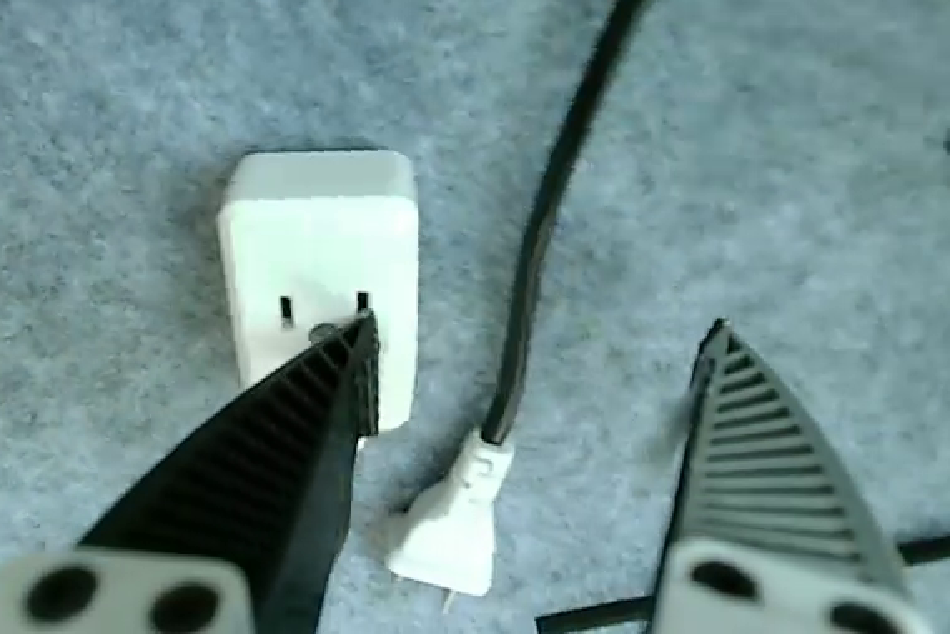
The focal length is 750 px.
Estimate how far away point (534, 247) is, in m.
0.126
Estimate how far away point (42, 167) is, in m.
0.132
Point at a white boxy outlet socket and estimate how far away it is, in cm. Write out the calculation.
Pixel: (320, 245)
Edges: (227, 290), (416, 290)
Span in the image = 416 - 227 = 189 px
Real span ≈ 3.2 cm
Depth = focal length · real span / span in the image = 750 · 3.2 / 189 = 12.7 cm
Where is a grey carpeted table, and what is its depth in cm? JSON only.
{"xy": [52, 4], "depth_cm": 11.7}
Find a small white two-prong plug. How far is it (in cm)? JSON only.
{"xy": [443, 533], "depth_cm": 15.5}
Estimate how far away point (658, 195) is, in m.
0.126
